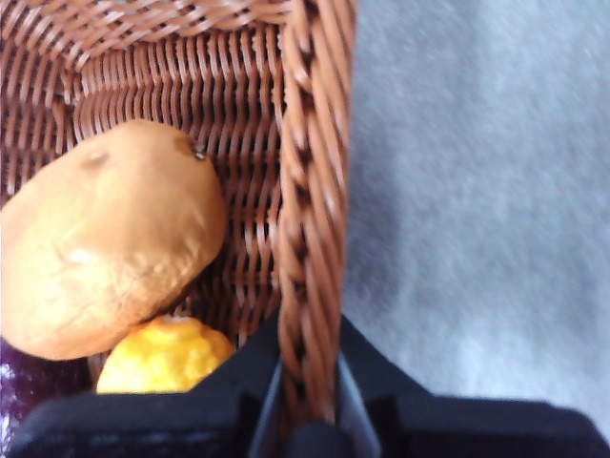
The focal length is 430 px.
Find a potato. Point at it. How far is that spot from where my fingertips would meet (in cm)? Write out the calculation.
Where the fingertips would meet: at (312, 310), depth ≈ 13.4 cm
Potato: at (115, 226), depth ≈ 12.4 cm
Ahead = object depth - fingertip depth = 12.4 - 13.4 = -1.0 cm
Right of the fingertips ≈ -5.7 cm
Down from the fingertips ≈ -2.6 cm
Distance = √(ahead² + right² + down²) = √((-1.0)² + (-5.7)² + (-2.6)²) = 6.3 cm
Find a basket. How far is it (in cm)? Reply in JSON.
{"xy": [251, 75], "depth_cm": 16.7}
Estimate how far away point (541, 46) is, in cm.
13.0
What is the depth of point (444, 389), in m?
0.145
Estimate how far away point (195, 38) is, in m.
0.181
